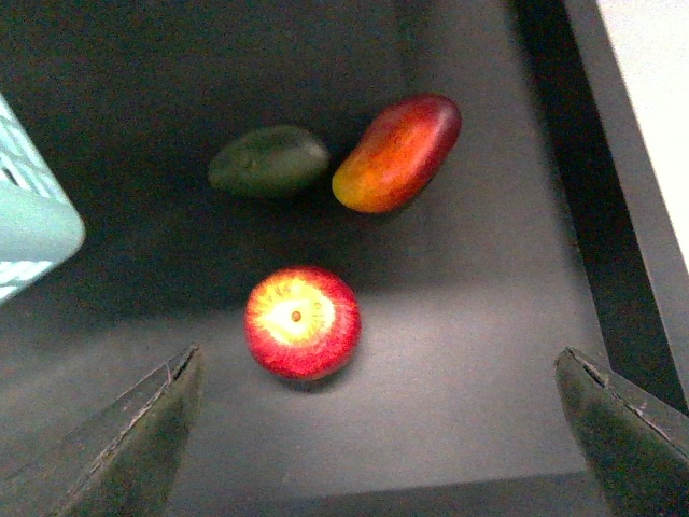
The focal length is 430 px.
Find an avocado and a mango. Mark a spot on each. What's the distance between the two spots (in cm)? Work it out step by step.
Avocado: at (269, 163), depth ≈ 33.2 cm
Mango: at (395, 152), depth ≈ 32.8 cm
Offset in the image plane ≈ 9.7 cm
Depth offset = 33.2 - 32.8 = 0.4 cm
Straight-line distance = √(offset in the image plane² + depth offset²) = √(9.7² + 0.4²) = 9.7 cm
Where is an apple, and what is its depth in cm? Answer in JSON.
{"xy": [301, 322], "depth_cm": 27.2}
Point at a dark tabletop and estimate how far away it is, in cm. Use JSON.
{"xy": [506, 324], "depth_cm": 33.7}
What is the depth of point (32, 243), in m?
0.188
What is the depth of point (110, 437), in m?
0.067
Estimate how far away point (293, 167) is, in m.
0.334
